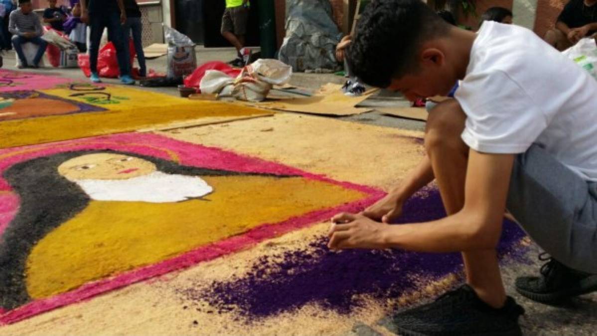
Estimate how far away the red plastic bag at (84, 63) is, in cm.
764.5
